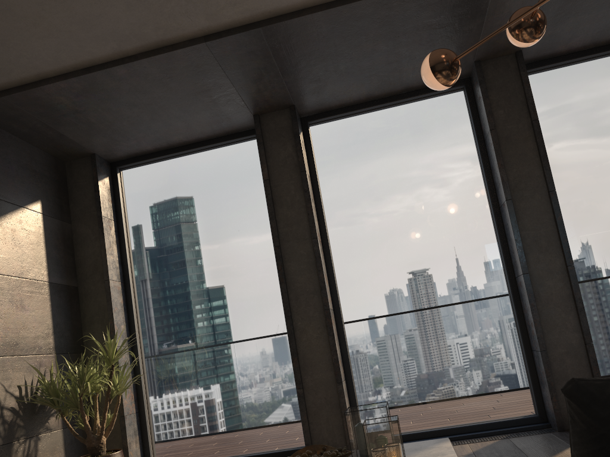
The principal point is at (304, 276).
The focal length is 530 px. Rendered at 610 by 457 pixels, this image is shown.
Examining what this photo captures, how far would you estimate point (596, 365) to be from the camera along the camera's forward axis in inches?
154

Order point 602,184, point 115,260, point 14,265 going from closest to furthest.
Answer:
point 14,265
point 602,184
point 115,260

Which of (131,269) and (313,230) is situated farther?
(131,269)

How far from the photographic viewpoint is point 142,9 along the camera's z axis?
317 cm

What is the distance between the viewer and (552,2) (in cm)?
370

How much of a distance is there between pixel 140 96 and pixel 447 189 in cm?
262

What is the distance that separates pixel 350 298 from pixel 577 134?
2350 millimetres

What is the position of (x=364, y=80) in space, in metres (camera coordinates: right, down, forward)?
(0.49, -1.63, 4.35)

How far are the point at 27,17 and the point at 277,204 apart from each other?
2205 mm

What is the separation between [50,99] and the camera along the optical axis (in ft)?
12.7

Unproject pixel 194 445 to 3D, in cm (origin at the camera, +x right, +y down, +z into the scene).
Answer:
(-99, 151, 469)

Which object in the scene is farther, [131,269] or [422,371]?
[131,269]

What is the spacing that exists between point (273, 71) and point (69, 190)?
2292mm

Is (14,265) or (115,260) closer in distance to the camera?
(14,265)

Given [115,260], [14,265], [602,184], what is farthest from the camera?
[115,260]

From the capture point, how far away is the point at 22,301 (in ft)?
13.2

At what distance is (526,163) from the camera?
4201mm

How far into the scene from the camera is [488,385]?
4.32 metres

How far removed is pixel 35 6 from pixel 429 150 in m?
3.12

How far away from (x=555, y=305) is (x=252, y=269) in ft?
8.31

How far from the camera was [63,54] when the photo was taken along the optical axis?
3.46m

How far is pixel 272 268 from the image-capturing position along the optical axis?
4756 mm

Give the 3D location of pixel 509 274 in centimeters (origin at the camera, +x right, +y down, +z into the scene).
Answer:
(169, -2, 435)
